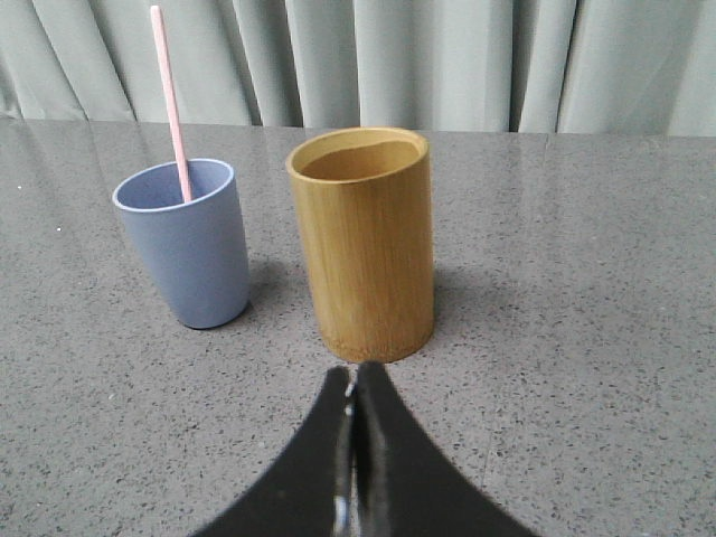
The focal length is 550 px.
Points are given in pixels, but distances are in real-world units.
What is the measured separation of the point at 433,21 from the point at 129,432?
0.536 m

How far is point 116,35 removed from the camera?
790 millimetres

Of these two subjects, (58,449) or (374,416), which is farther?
(58,449)

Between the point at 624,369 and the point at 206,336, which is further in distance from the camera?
the point at 206,336

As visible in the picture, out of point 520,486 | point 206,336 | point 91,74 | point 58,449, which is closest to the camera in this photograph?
point 520,486

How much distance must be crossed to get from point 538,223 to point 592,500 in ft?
0.869

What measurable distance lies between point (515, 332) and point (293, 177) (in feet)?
0.585

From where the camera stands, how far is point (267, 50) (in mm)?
726

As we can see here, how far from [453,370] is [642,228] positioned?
0.228 meters

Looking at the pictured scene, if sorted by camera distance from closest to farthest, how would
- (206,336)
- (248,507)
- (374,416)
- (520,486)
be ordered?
(248,507)
(374,416)
(520,486)
(206,336)

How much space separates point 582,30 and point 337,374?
588 millimetres

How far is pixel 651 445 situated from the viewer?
0.922 feet

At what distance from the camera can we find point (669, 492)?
0.259 m

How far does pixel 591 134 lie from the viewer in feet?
2.039

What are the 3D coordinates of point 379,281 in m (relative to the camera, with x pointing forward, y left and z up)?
(0.315, -0.015, -0.015)

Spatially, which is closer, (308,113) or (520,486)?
(520,486)

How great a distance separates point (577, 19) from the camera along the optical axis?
579mm

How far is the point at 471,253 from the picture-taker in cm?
44.7

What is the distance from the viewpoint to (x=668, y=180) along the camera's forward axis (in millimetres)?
518

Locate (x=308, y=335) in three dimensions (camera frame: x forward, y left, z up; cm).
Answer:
(38.1, 3.2, -5.5)

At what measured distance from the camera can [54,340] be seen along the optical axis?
40.7 centimetres

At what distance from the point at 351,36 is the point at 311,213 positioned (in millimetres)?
483

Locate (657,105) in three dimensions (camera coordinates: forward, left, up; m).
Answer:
(0.619, -0.337, 0.167)
